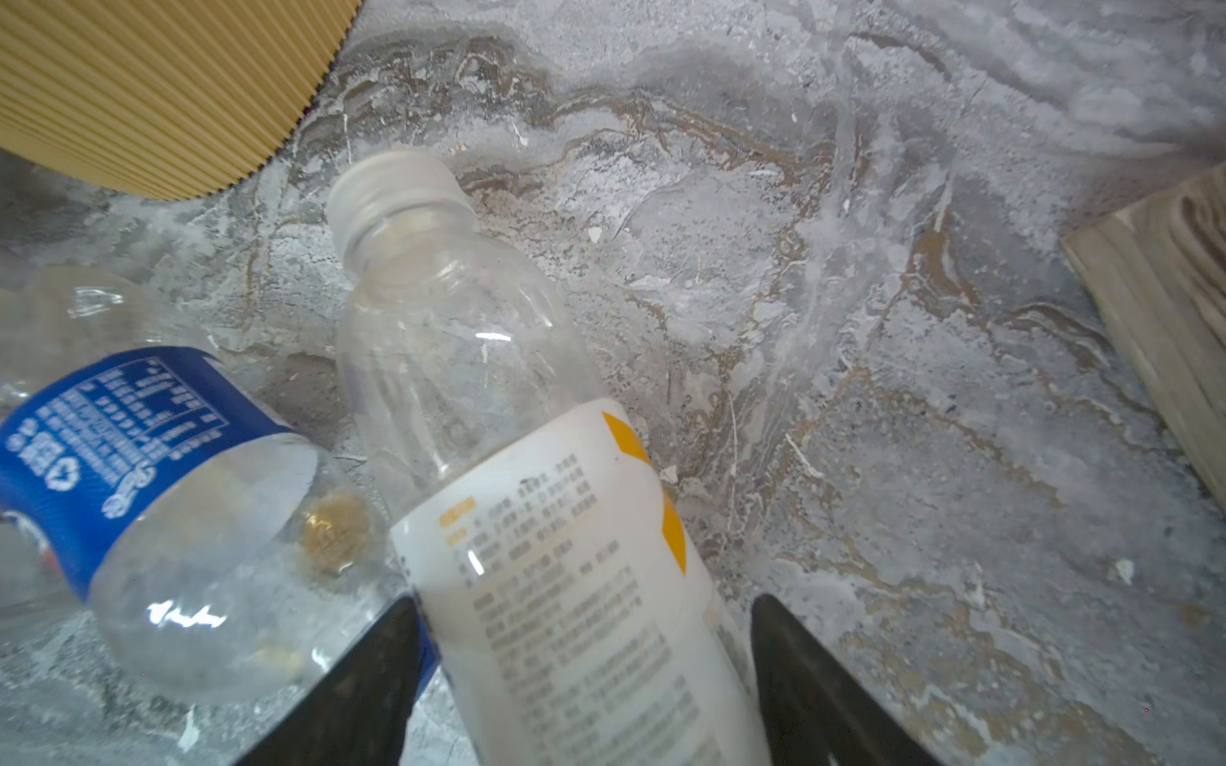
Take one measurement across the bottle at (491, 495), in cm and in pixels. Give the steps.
Physical size ≈ 5.8 cm
Endpoints: (392, 541), (633, 430)
Apparent size = √((633 - 392)² + (541 - 430)²) = 265 px
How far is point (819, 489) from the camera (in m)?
0.142
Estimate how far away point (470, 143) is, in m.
0.170
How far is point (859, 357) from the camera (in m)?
0.148
